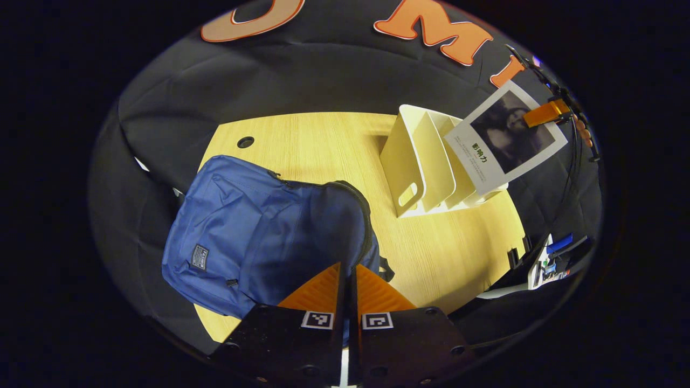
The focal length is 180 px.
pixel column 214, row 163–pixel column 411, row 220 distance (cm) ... 47
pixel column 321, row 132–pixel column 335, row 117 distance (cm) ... 11
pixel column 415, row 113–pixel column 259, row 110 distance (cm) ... 50
